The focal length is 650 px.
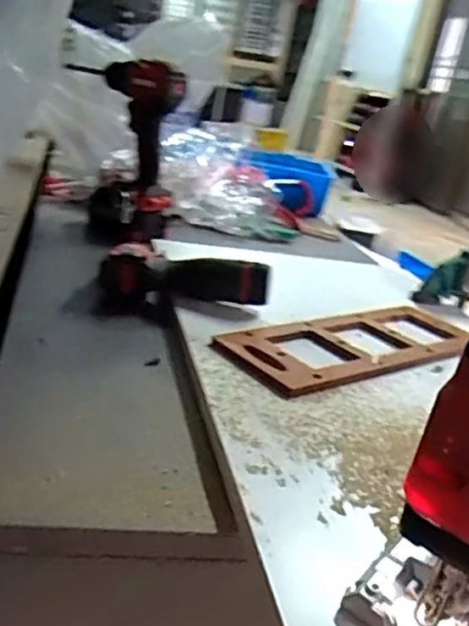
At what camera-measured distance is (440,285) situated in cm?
87.5

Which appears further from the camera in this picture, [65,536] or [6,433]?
[6,433]

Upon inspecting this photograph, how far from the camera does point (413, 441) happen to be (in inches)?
20.89

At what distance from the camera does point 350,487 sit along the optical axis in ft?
1.51

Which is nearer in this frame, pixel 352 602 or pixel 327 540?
pixel 352 602

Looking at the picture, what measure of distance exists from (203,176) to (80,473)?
756 mm

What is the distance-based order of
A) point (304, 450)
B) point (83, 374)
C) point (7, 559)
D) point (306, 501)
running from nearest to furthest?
1. point (7, 559)
2. point (306, 501)
3. point (304, 450)
4. point (83, 374)

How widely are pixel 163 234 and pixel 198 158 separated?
7.75 inches

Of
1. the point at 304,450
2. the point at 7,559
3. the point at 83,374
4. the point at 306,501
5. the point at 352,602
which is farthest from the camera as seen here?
the point at 83,374

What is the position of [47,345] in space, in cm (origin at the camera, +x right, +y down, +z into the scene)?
(-17.5, 3.1, 60.1)

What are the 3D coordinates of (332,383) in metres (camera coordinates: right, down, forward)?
(0.087, 0.063, 0.596)

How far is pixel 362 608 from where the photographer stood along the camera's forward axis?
0.34m

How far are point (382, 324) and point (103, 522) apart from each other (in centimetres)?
45.8

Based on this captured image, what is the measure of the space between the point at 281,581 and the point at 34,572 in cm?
15.4

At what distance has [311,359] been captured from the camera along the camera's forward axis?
645 millimetres

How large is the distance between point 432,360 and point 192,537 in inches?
14.36

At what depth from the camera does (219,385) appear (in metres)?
0.55

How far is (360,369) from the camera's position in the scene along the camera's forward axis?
2.078 ft

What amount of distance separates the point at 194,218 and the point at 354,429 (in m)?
0.61

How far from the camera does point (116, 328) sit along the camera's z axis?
66.5 cm

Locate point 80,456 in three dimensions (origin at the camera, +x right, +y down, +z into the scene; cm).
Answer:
(-10.9, 10.2, 45.7)

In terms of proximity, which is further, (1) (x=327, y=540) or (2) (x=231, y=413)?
(2) (x=231, y=413)

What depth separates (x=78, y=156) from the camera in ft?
3.86
